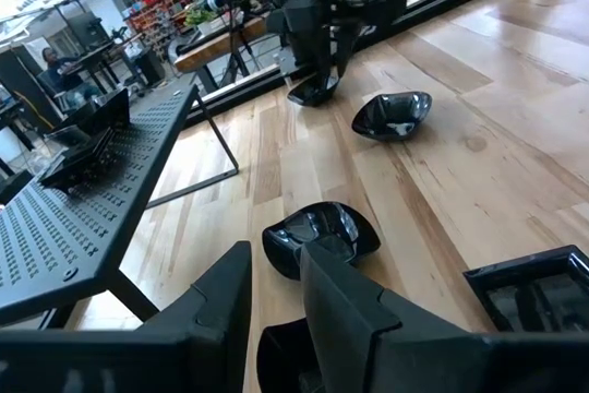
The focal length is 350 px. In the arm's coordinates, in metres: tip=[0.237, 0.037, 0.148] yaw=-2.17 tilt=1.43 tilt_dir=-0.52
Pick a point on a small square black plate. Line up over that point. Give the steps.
Small square black plate: at (533, 289)
Where the gripper would land: below the picture
Error right in the picture ≈ 0.107 m
Error up in the picture ≈ 0.070 m
Picture right, in the arm's axes = (cos(yaw), sin(yaw)) = (cos(-2.17), sin(-2.17)) = (-0.564, -0.826)
Picture up, in the arm's axes = (-sin(yaw), cos(yaw)) = (0.826, -0.564)
Move = error right * picture right + error up * picture up = 0.107 * (-0.564, -0.826) + 0.070 * (0.826, -0.564) = (-0.003, -0.128) m
Goal = tip + move = (0.237, 0.037) + (-0.003, -0.128) = (0.234, -0.091) m
Distance to move = sqrt((-0.003)^2 + (-0.128)^2) = 0.128 m
Lined up before moving (within 0.02 m)? 0.128 >= 0.02, so no
